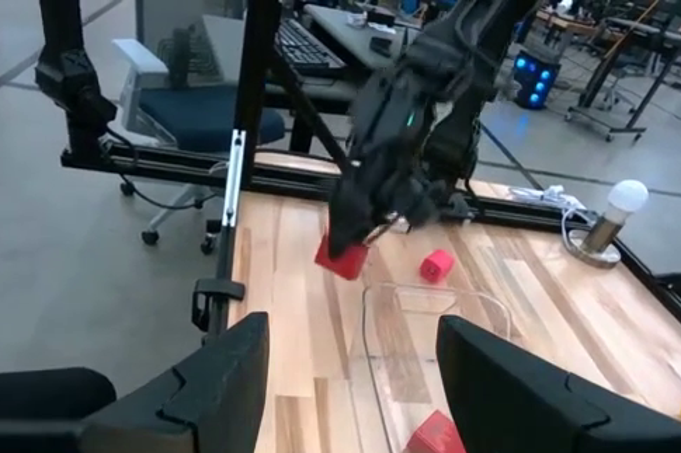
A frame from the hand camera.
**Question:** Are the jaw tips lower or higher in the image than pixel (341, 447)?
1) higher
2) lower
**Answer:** 1

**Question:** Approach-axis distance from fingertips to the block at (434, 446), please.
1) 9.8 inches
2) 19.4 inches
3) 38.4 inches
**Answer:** 1

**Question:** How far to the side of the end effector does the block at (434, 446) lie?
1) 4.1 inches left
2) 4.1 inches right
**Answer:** 2

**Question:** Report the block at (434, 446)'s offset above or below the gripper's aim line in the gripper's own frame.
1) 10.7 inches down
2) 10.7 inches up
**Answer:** 1

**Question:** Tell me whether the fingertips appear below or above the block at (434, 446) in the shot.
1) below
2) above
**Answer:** 2

